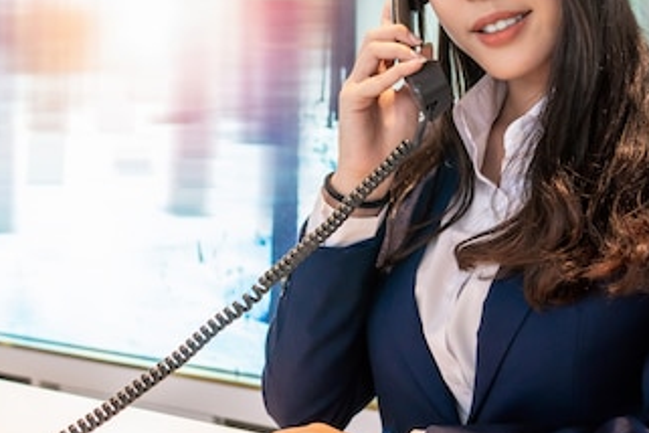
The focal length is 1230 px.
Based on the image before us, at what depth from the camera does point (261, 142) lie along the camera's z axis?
3.68 metres

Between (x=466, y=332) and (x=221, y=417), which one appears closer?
(x=466, y=332)

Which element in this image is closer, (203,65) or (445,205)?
(445,205)

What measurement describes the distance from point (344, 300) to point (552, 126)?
13.3 inches

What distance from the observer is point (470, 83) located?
1683mm

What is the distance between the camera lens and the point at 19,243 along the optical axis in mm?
4630

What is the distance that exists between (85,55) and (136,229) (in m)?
0.66

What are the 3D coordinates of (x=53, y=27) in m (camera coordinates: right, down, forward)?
(-0.97, -0.68, 4.46)

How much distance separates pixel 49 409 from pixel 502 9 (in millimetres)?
910

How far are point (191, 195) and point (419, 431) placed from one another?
106 inches

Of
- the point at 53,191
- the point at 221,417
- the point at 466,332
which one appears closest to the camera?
the point at 466,332

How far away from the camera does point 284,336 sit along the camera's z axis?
5.22 ft

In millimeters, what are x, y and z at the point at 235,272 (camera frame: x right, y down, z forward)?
(-269, 168, 3772)

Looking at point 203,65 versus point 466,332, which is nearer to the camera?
point 466,332

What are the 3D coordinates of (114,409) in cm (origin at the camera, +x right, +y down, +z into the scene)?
(-23, 21, 138)

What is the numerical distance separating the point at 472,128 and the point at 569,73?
194mm

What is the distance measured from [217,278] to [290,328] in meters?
2.27

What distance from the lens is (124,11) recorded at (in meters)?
4.12

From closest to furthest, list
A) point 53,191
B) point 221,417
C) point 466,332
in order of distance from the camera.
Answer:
point 466,332
point 221,417
point 53,191

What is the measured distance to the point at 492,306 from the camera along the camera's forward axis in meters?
1.39

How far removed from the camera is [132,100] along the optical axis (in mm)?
4097

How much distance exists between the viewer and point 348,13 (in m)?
3.48

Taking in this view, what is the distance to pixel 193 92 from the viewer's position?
3.89 metres
